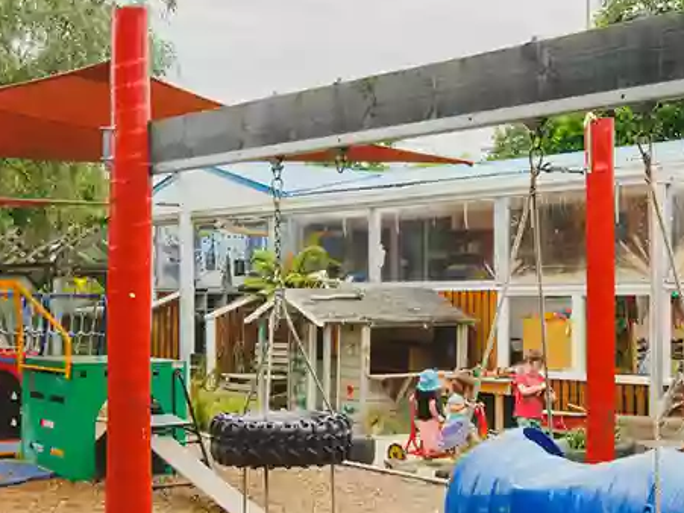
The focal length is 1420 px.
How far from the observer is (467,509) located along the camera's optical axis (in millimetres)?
3530

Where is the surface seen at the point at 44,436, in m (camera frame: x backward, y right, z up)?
(-9.70, -2.04, -1.23)

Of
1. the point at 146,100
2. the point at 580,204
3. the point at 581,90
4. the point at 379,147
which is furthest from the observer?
the point at 580,204

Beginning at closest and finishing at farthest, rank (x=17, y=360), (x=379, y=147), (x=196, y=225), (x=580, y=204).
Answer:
(x=379, y=147)
(x=17, y=360)
(x=580, y=204)
(x=196, y=225)

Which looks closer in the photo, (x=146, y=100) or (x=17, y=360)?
(x=146, y=100)

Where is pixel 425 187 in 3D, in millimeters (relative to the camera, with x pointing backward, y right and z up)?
(-13364, 776, 648)

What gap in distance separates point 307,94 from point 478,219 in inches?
319

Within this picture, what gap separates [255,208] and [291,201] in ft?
1.72

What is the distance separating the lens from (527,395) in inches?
414

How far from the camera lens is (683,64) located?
137 inches

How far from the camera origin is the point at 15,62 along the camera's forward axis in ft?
45.1

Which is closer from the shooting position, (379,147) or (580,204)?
(379,147)

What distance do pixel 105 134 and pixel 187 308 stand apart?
860 cm

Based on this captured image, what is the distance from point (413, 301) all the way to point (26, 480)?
490 centimetres

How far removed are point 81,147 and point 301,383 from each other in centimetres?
514

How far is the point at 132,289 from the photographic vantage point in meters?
5.95

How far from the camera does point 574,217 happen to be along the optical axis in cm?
1193

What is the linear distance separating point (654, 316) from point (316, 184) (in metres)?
6.97

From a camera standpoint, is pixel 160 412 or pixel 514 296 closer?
pixel 160 412

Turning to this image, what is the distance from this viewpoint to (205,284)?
17.1m

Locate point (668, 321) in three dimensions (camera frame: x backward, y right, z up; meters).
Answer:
(-10.99, 2.47, -0.49)

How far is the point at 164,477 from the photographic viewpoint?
960 centimetres

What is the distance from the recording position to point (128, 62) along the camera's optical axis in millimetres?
5918
